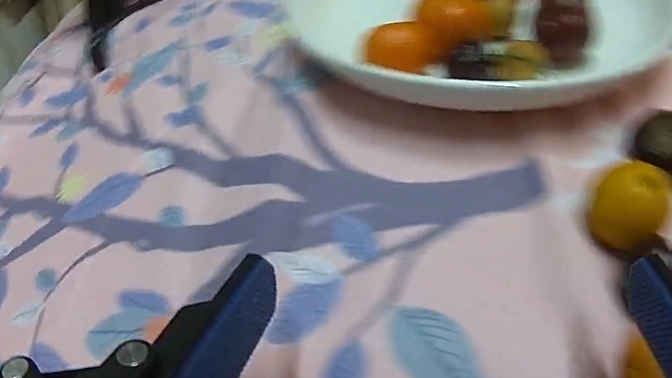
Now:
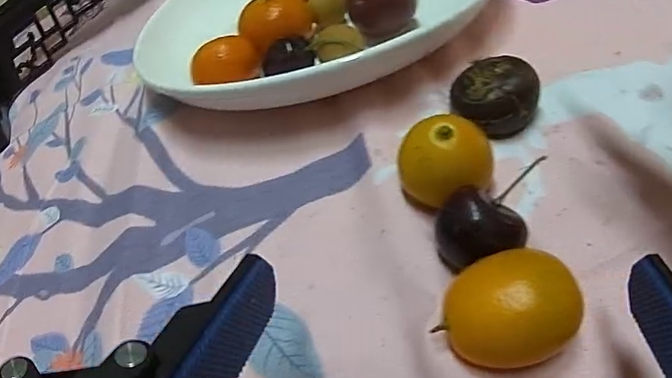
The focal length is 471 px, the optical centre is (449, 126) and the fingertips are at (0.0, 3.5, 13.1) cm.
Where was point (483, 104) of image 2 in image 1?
[666, 157]
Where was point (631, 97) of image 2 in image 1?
out of view
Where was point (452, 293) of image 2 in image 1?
[635, 334]
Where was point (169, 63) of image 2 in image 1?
[324, 31]
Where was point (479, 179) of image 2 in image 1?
[663, 230]
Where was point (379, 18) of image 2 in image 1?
[563, 44]
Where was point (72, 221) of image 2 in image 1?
[186, 172]
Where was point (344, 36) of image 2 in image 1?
[530, 53]
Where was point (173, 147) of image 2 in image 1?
[325, 121]
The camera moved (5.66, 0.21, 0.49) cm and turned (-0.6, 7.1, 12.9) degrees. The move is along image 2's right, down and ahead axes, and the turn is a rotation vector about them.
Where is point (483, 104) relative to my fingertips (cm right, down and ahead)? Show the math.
Match in image 1: (666, 157)
Lens distortion: too large to triangulate
Depth ≈ 19.8 cm
Right of the camera = (x - centre x) * depth / focal length = (483 - 449) * 19.8 / 471 = 1.4 cm
Down from the camera = (y - centre y) * depth / focal length = (104 - 126) * 19.8 / 471 = -0.9 cm
Offset = (right, down, depth) - fingertips = (1.4, -0.9, 19.8) - (0.0, 3.5, 13.1) = (1.4, -4.4, 6.7) cm
Is that point where the fingertips would close? no
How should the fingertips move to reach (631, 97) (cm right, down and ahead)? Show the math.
Match in image 1: out of view, so can't triangulate
Depth ≈ 21.5 cm
Right of the camera ≈ 8.8 cm
Down from the camera ≈ -1.4 cm
Offset = (right, down, depth) - fingertips = (8.8, -1.4, 21.5) - (0.0, 3.5, 13.1) = (8.8, -4.9, 8.4) cm
Is that point where the fingertips would close? no
